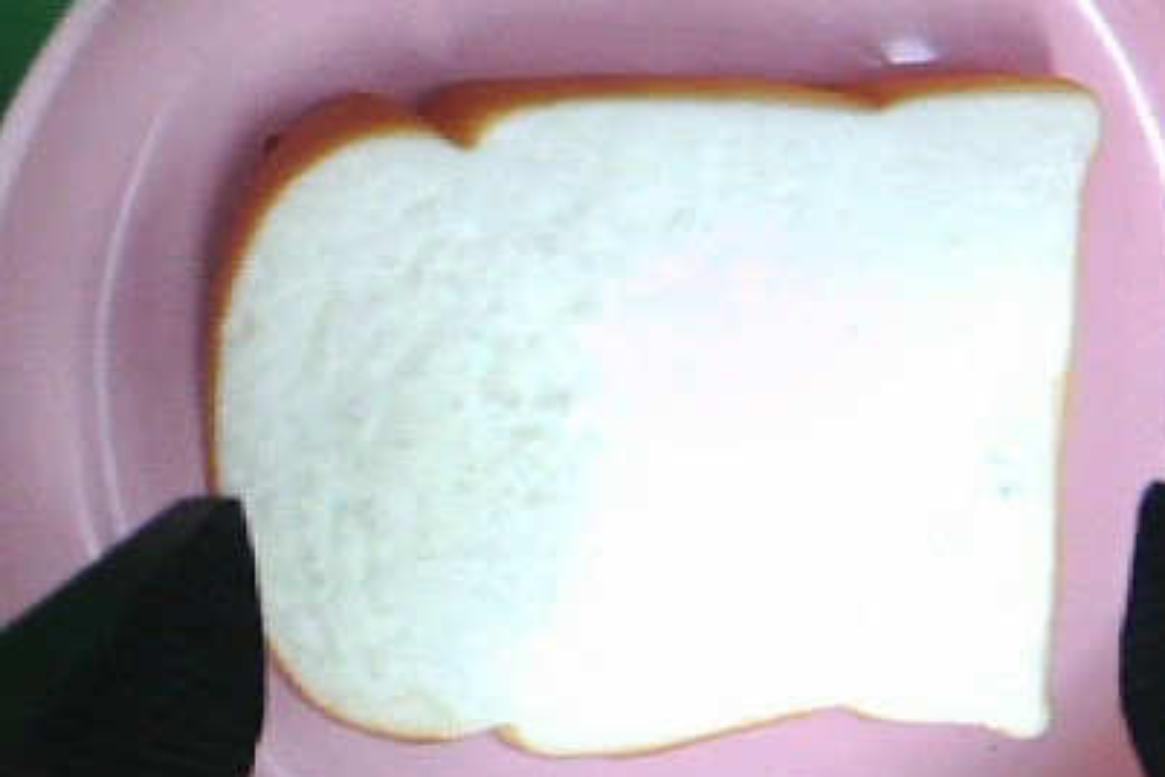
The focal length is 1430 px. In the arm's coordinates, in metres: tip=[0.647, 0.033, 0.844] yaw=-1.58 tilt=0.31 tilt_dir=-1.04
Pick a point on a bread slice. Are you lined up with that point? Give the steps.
Bread slice: at (641, 395)
Going straight down, the gripper lands at: (516, 320)
Error right in the image ~ 0.018 m
Error up in the image ~ -0.012 m
Image right, in the arm's axes = (cos(yaw), sin(yaw)) = (cos(-1.58), sin(-1.58)) = (-0.009, -1.000)
Image up, in the arm's axes = (-sin(yaw), cos(yaw)) = (1.000, -0.009)
Move = error right * image right + error up * image up = 0.018 * (-0.009, -1.000) + (-0.012) * (1.000, -0.009) = (-0.012, -0.018) m
Goal = tip + move = (0.647, 0.033) + (-0.012, -0.018) = (0.635, 0.015) m
Length of the move = sqrt((-0.012)**2 + (-0.018)**2) = 0.022 m
Lined up (within 0.02 m)? 0.022 >= 0.02, so no
